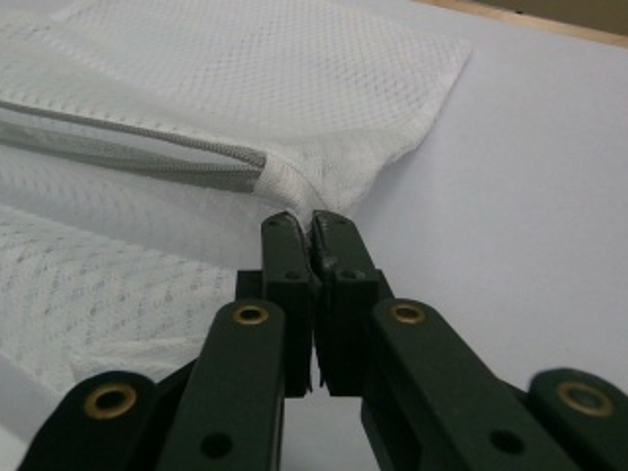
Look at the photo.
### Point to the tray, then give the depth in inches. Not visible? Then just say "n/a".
n/a

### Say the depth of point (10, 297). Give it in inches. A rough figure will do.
Around 6in.

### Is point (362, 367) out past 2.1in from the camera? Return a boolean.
True

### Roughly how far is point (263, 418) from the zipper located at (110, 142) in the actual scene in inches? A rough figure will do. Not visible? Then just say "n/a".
Around 7in.

